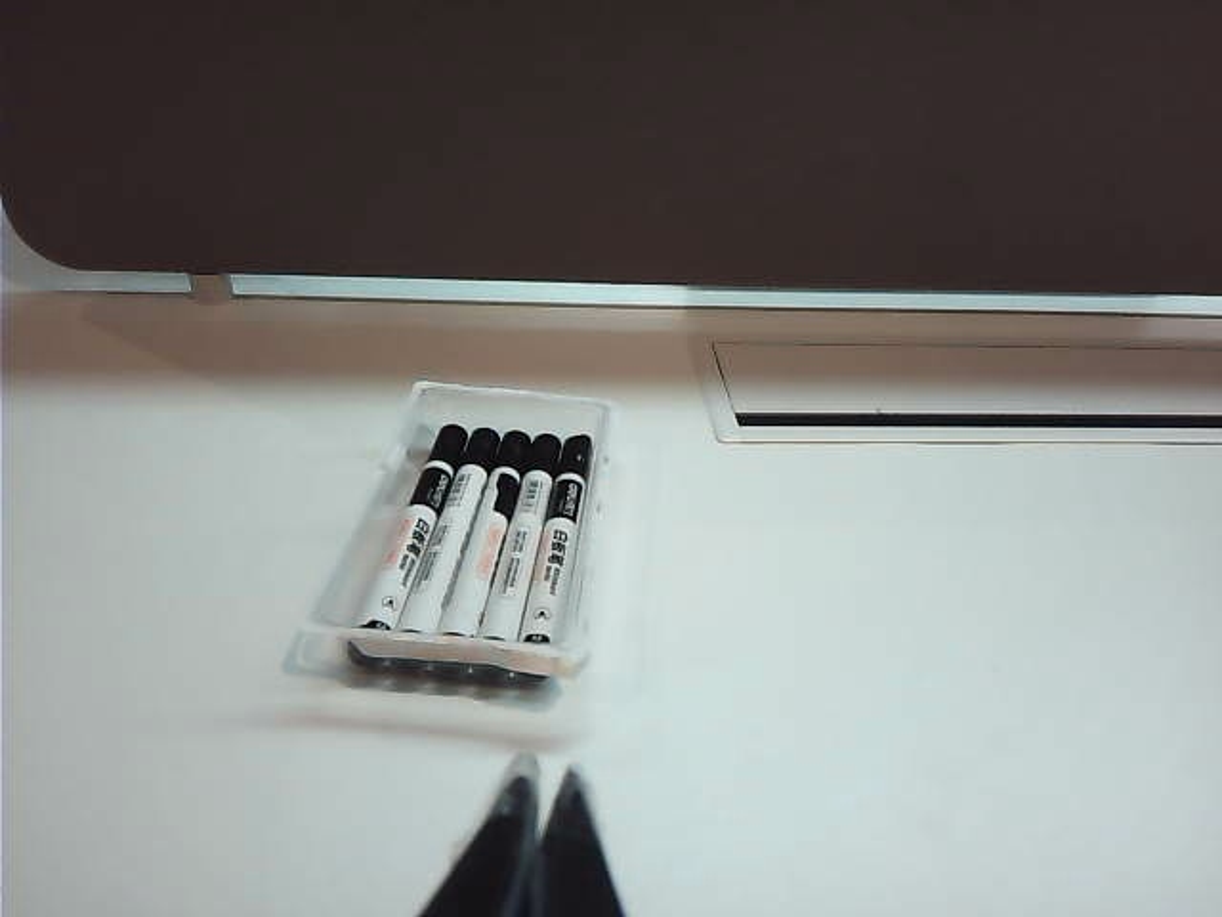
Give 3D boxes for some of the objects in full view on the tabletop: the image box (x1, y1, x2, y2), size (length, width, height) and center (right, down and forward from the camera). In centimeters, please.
1. clear plastic tray: [313, 380, 615, 682], [17.3, 10.3, 3.3], [-5.5, 2.9, 37.8] cm

